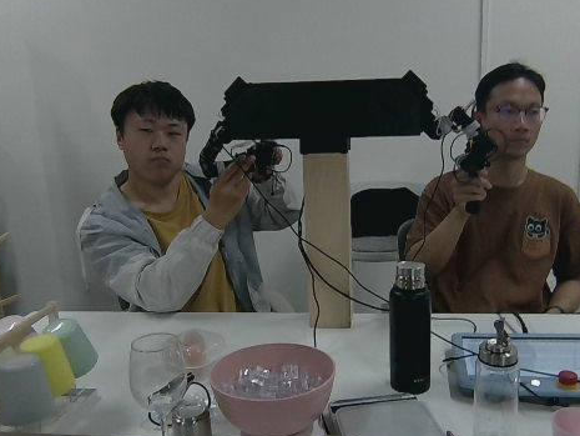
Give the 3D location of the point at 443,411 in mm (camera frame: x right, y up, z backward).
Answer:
(249, -314, -925)

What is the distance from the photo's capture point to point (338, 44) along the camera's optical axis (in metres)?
2.372

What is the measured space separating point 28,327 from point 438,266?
954 millimetres

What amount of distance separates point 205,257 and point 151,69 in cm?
142.0

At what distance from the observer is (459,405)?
93.9 centimetres

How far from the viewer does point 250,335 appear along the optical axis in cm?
124.4

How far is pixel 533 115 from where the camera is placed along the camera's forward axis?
1356 mm

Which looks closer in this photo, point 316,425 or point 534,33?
point 316,425

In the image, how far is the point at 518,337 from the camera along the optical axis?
109.2cm

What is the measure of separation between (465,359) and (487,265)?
0.546 meters

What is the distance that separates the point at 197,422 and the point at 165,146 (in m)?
0.754

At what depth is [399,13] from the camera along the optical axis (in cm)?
232.4

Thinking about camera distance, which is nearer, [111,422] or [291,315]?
[111,422]

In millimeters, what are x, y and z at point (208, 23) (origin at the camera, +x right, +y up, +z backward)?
(-330, 794, -2408)

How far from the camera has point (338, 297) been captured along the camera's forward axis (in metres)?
1.258

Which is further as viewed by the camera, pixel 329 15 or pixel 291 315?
pixel 329 15

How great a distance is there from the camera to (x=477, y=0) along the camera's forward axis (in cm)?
228.7

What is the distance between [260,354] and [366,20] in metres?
1.746

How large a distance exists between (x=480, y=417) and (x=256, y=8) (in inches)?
78.18

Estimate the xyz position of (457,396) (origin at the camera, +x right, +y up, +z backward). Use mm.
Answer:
(283, -302, -965)

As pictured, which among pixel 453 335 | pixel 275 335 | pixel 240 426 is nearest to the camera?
pixel 240 426

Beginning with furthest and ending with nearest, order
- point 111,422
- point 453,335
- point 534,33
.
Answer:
point 534,33 → point 453,335 → point 111,422

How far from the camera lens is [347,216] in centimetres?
123.3
